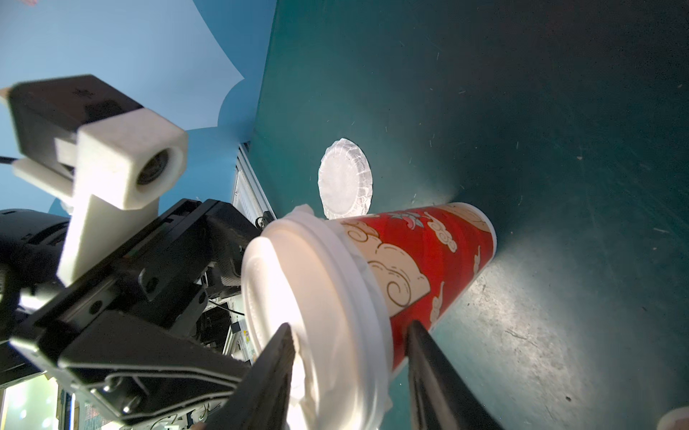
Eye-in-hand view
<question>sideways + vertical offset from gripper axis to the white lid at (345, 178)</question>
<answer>Move the gripper 0.1 cm left and 3.0 cm down.</answer>
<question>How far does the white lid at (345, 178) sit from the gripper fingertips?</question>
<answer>It's 24.4 cm.</answer>
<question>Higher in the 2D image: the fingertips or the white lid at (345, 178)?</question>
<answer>The white lid at (345, 178) is higher in the 2D image.</answer>
